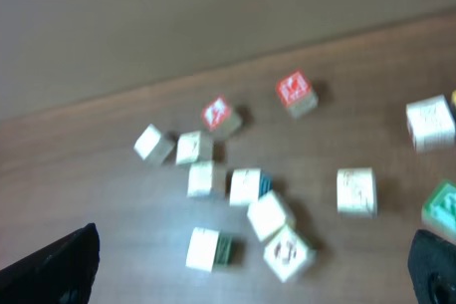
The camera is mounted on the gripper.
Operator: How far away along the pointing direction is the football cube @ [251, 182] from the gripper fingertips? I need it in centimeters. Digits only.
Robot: 19.3
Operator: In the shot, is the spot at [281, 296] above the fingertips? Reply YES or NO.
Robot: NO
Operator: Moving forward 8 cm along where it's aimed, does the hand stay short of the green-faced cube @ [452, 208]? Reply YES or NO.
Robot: YES
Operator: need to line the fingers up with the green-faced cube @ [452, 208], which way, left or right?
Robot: right
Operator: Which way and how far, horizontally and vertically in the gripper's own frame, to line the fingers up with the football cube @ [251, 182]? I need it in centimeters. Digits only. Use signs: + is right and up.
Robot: -0.4, -10.9
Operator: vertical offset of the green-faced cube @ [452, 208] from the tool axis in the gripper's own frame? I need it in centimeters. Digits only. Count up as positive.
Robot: -8.2
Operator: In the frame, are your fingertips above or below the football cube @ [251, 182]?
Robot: below
